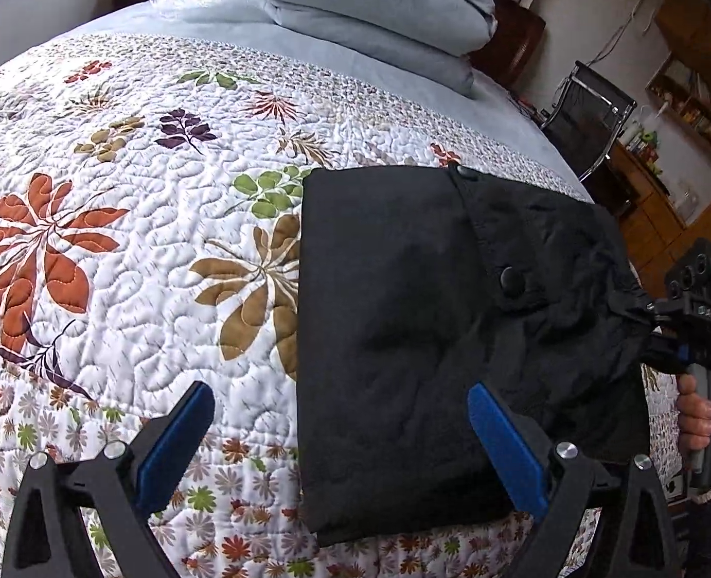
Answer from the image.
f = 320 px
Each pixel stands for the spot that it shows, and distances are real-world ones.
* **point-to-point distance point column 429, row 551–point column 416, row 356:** 5.0 in
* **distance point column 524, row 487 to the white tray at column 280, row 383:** Not found
